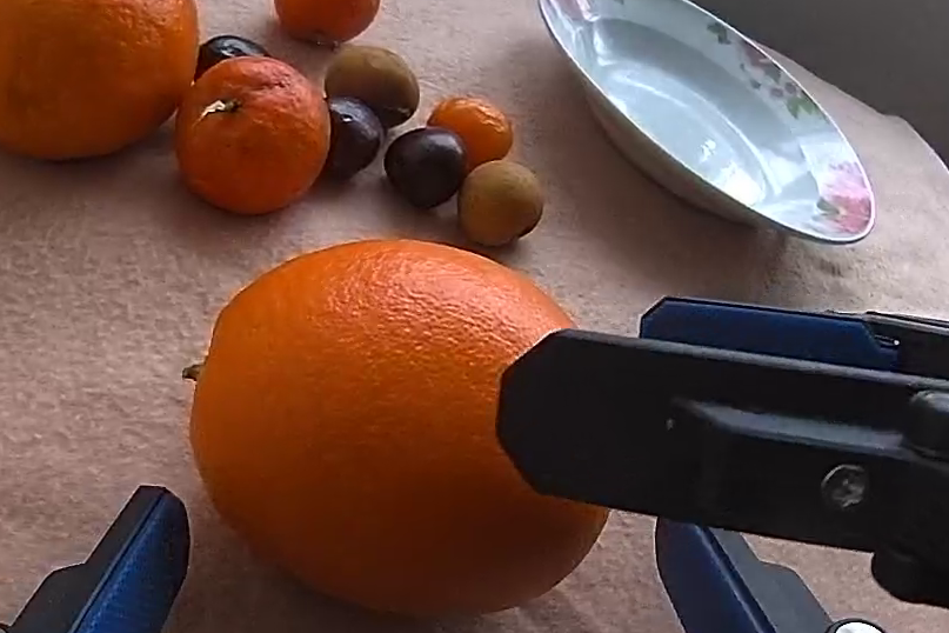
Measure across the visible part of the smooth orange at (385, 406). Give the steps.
True span ≈ 6.0 cm
Opposite edges: (356, 243), (423, 615)
Apparent span = √((423 − 356)² + (615 − 243)²) = 378 px
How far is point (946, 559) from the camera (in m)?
0.05
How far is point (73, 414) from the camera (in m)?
0.13
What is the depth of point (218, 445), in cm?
10.5
